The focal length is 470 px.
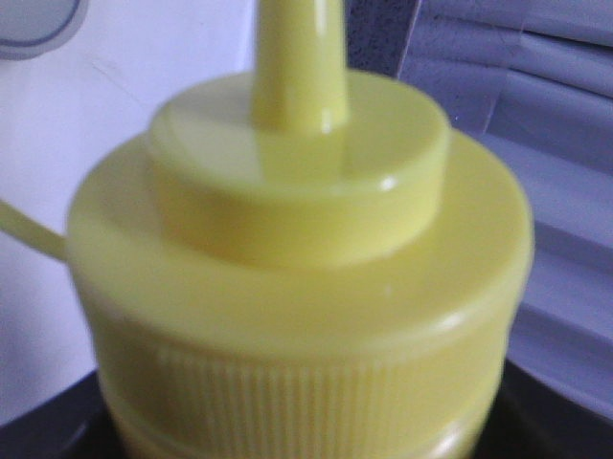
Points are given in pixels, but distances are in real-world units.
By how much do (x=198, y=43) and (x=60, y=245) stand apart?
13.1 cm

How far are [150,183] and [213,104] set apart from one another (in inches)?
0.58

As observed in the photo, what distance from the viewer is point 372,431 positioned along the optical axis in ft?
0.184

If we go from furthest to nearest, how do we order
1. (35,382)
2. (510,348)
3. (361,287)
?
(510,348) → (35,382) → (361,287)

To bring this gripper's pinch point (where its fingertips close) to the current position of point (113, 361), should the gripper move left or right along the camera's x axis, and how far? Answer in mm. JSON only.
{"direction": "left", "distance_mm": 26}

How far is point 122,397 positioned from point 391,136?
50mm

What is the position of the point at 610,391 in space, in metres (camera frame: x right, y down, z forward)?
(0.551, 0.311, 0.852)

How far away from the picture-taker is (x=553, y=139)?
83.3 centimetres

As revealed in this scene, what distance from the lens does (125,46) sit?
8.59 inches

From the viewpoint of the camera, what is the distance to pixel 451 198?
2.72 inches

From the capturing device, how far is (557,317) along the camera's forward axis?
0.866 metres

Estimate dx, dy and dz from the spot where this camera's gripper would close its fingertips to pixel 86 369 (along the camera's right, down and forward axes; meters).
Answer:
(-0.127, 0.054, 0.155)

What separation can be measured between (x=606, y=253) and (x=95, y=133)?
86.6 centimetres

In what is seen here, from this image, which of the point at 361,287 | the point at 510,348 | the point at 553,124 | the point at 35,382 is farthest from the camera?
the point at 510,348

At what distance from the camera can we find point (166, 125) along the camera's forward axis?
6.4 centimetres

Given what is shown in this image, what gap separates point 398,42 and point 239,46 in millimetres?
97

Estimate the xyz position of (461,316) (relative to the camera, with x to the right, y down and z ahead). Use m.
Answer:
(0.018, 0.011, 0.054)

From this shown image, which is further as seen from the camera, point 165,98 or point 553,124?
point 553,124

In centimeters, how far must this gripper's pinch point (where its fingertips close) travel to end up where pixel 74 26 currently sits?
12.6

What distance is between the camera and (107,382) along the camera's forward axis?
2.49 inches

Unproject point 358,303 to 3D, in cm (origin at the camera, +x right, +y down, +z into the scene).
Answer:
(0.6, 1.0, 5.3)

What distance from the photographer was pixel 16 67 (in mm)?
178

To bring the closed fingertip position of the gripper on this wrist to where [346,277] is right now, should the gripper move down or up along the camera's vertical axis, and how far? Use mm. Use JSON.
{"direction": "up", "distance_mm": 25}

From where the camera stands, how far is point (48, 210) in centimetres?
21.2

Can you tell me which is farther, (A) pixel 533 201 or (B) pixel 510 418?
(A) pixel 533 201

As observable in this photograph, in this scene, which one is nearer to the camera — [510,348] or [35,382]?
[35,382]

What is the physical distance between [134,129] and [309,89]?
19.9cm
